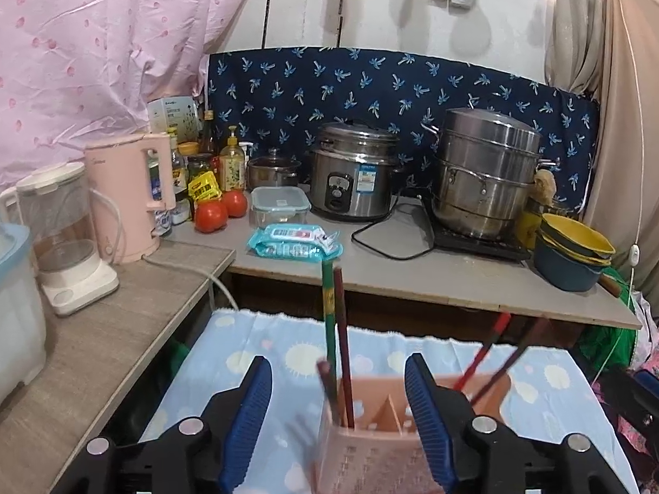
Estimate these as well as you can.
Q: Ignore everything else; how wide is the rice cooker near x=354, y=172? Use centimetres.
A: 22.5
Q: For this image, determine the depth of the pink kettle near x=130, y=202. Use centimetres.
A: 53.7
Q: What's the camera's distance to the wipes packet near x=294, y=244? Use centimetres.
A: 70.5
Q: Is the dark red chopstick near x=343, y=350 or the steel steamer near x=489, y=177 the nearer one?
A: dark red chopstick
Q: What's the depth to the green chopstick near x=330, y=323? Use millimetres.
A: 250
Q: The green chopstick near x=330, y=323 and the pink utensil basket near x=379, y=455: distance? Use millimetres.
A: 118
